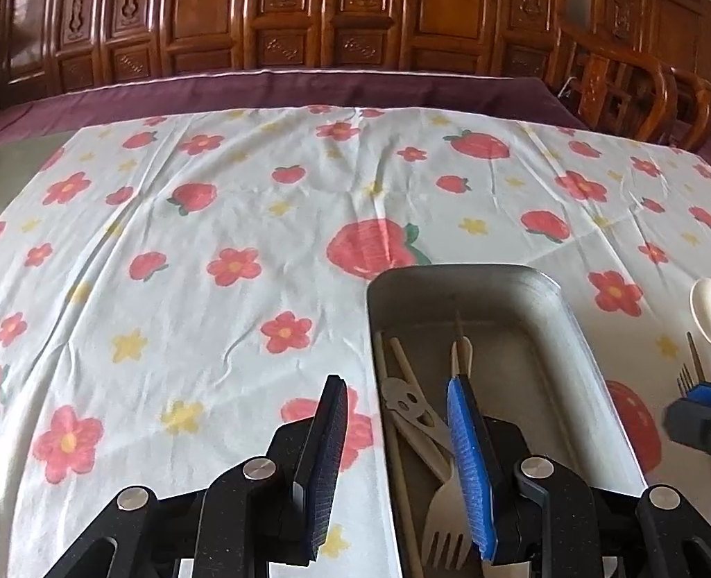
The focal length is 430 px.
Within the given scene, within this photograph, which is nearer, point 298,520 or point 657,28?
point 298,520

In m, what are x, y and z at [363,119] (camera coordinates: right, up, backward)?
(0.007, 0.222, -0.530)

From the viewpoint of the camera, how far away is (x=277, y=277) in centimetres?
32.1

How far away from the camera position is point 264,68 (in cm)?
106.8

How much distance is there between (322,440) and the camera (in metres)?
0.087

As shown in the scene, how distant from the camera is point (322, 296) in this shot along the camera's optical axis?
30.7 centimetres

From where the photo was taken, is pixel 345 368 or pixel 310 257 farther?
pixel 310 257

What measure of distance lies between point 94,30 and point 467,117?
121.0cm

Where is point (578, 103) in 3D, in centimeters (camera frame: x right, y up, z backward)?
(56.2, 48.0, -90.9)

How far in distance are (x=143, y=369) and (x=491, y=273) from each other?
23.5 centimetres

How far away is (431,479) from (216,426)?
125 mm

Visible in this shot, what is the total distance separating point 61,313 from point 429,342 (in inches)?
11.37

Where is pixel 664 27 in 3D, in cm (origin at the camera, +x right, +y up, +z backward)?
(98.0, 86.1, -91.8)

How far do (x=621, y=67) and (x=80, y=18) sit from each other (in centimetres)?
153.9

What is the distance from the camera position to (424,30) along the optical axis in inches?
39.81

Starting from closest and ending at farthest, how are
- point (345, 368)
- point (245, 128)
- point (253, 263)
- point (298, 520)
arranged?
point (298, 520), point (345, 368), point (253, 263), point (245, 128)

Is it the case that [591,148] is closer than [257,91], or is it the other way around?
[591,148]

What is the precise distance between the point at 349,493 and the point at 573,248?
0.290 m

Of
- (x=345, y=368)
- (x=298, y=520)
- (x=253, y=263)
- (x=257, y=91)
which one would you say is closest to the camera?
(x=298, y=520)

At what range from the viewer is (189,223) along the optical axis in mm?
367

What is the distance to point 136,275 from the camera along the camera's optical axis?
12.52 inches

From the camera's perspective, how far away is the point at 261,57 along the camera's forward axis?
1.062 meters

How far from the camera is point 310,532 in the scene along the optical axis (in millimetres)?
66
